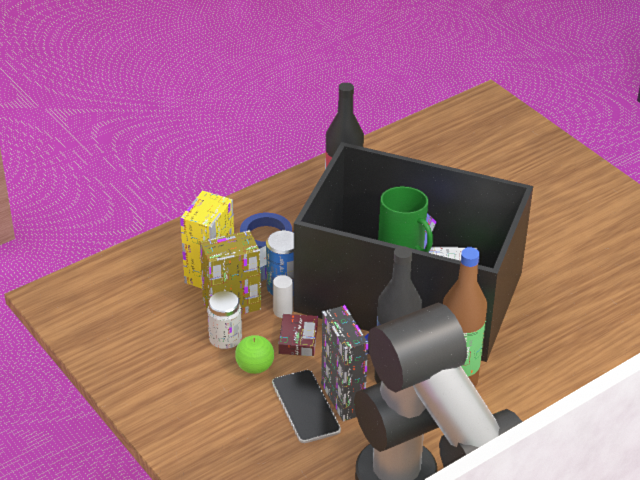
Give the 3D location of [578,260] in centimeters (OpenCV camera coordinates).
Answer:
(51.3, 4.1, 294.4)

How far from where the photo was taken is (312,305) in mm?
2795

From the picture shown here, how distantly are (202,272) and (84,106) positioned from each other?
1.880m

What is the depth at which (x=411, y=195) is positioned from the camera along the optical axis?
8.982 ft

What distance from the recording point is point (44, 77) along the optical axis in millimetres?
4651

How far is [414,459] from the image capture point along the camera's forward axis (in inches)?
95.89

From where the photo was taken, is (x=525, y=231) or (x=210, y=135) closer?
(x=525, y=231)

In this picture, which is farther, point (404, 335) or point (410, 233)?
point (410, 233)

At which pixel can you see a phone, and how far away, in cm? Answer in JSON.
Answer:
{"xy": [306, 406], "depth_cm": 262.9}

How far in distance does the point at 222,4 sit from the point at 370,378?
2.552m

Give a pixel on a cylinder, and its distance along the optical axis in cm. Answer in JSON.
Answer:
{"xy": [282, 295], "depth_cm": 277.3}

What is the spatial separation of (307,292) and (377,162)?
0.954ft

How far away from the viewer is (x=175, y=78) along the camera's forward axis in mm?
4655

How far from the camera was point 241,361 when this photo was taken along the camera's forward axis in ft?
8.748

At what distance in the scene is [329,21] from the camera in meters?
4.913

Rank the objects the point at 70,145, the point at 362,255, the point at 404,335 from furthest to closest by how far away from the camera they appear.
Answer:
the point at 70,145
the point at 362,255
the point at 404,335

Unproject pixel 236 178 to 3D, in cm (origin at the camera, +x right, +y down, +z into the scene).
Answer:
(-24.1, -17.7, 427.8)

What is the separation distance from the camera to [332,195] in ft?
9.372

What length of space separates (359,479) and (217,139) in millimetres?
2098
